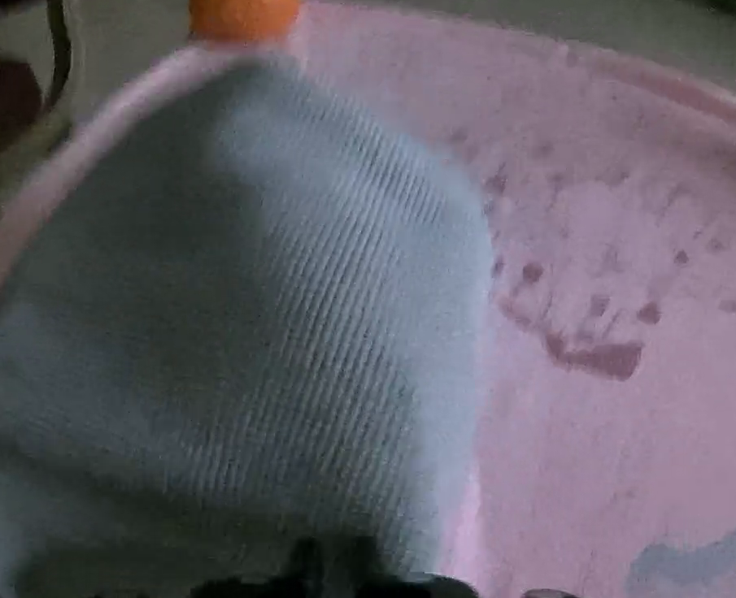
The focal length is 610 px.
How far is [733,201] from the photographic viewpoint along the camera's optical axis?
0.367 m

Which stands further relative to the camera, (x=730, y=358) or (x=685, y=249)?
(x=685, y=249)

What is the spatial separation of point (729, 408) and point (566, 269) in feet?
0.369

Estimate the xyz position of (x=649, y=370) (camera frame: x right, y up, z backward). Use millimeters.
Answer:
(137, -30, -269)

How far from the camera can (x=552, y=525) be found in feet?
0.715

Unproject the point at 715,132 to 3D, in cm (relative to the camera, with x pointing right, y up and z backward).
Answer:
(28.3, 15.0, -42.5)

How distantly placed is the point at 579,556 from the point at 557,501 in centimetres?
2.5

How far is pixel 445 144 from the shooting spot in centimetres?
38.6

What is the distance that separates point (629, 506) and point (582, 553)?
0.031 m

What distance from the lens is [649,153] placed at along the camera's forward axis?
39.5 cm

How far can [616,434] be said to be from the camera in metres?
0.246

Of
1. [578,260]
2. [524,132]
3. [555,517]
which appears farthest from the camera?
[524,132]

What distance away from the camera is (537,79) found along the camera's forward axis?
17.86 inches

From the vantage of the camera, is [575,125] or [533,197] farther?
[575,125]

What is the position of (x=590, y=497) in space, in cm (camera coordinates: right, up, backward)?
(9.3, -7.8, -22.6)

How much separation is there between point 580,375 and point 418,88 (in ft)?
0.871

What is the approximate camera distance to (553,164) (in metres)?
0.376

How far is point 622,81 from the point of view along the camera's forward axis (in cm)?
46.1

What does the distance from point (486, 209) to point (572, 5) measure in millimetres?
1597

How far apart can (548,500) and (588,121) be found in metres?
0.302

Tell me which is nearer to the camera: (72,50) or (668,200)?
(668,200)

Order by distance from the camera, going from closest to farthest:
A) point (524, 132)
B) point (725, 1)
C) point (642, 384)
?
1. point (642, 384)
2. point (524, 132)
3. point (725, 1)

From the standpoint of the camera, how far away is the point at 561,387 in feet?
0.857
